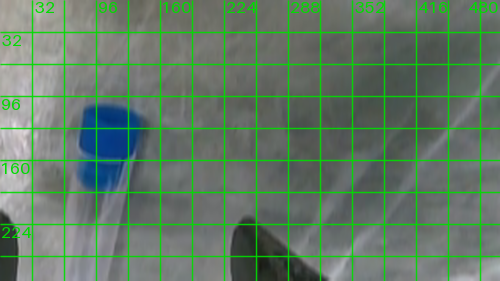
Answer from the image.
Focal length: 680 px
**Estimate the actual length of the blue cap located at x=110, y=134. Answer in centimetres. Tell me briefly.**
The longest visible dimension of the blue cap located at x=110, y=134 is 1.9 centimetres.

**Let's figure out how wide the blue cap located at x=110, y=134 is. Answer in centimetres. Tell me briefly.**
Measured across, the blue cap located at x=110, y=134 comes to 1.2 centimetres.

